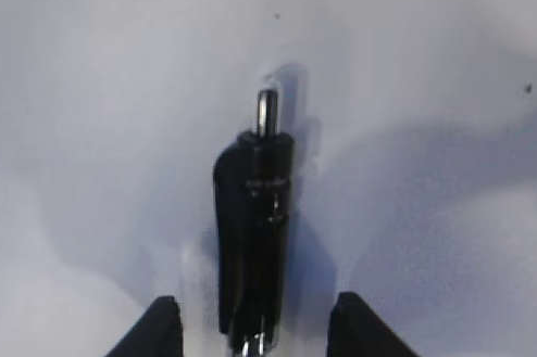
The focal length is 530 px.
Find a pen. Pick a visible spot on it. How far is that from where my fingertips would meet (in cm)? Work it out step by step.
Where the fingertips would meet: pixel (251, 310), depth ≈ 12.1 cm
Pen: pixel (252, 169), depth ≈ 10.4 cm
Forward = object depth - fingertip depth = 10.4 - 12.1 = -1.7 cm
Right of the fingertips ≈ 0.0 cm
Down from the fingertips ≈ -3.1 cm
Straight-line distance = sqrt(forward^2 + right^2 + down^2) = sqrt((-1.7)^2 + 0.0^2 + (-3.1)^2) = 3.5 cm
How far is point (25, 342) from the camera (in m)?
0.136
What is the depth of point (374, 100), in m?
0.106
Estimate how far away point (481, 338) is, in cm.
12.4
